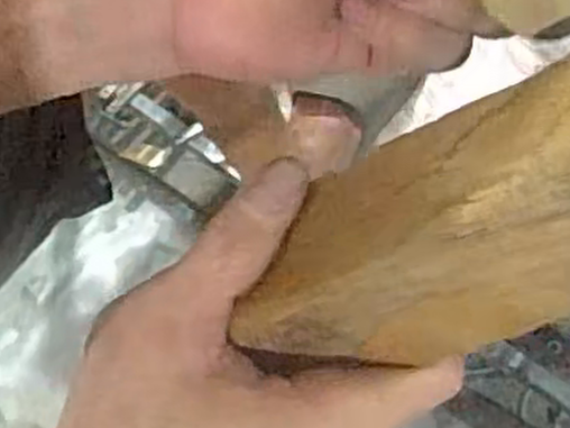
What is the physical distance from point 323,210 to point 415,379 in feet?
0.18

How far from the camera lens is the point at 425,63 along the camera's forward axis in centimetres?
26.0

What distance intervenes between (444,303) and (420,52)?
77 mm

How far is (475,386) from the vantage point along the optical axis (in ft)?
4.87

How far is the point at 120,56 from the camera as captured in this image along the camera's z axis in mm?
285

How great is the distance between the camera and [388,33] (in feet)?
0.82

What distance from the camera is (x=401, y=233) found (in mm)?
219

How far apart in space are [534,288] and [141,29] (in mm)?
144

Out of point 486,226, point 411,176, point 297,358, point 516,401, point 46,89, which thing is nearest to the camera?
point 486,226

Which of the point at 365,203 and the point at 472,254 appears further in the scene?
the point at 365,203

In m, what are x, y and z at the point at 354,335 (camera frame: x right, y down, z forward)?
(0.019, 0.034, 0.247)

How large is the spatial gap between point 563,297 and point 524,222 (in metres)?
0.03

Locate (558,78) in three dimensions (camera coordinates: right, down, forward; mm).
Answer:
(65, -32, 204)

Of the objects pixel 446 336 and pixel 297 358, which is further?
pixel 297 358

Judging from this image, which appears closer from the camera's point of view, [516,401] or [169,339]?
[169,339]

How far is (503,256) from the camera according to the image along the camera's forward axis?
20.5 cm

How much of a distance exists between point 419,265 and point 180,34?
0.11 meters

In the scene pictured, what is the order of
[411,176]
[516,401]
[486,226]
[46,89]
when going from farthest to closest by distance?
[516,401] → [46,89] → [411,176] → [486,226]

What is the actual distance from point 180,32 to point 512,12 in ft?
0.34

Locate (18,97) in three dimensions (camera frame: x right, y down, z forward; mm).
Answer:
(-87, -39, 300)

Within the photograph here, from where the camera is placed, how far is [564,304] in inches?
8.48

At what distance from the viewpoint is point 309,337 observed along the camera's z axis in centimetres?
25.1

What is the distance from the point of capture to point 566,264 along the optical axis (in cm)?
20.2
